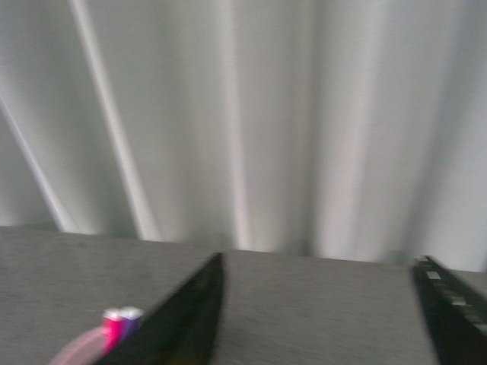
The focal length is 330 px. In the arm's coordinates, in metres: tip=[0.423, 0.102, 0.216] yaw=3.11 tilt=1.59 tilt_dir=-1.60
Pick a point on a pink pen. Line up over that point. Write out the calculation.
Pink pen: at (112, 319)
Where the gripper would land: below the image
Error right in the image ≈ -0.170 m
Error up in the image ≈ 0.112 m
Image right, in the arm's axes = (cos(yaw), sin(yaw)) = (cos(3.11), sin(3.11)) = (-1.000, 0.032)
Image up, in the arm's axes = (-sin(yaw), cos(yaw)) = (-0.032, -1.000)
Move = error right × image right + error up × image up = -0.170 × (-1.000, 0.032) + 0.112 × (-0.032, -1.000) = (0.166, -0.117) m
Goal = tip + move = (0.423, 0.102) + (0.166, -0.117) = (0.589, -0.015) m
Distance to move = √(0.166² + (-0.117)²) = 0.203 m
Lined up before the move (within 0.02 m)? 0.203 ≥ 0.02, so no
